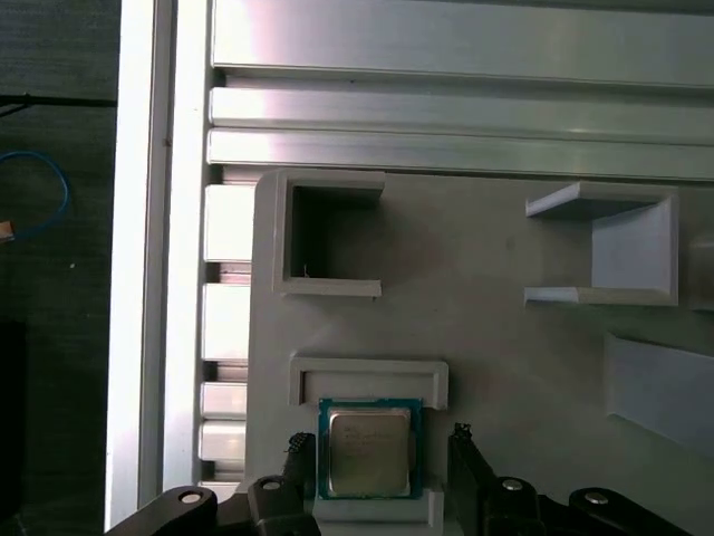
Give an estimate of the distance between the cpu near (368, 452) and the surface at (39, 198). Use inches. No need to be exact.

47 in.

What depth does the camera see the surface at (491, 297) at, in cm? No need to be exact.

18 cm.

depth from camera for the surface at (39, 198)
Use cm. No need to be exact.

104 cm.

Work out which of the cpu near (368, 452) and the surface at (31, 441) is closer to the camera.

The cpu near (368, 452).

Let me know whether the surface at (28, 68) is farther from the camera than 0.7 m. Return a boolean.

True

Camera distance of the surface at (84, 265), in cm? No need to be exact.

103 cm.

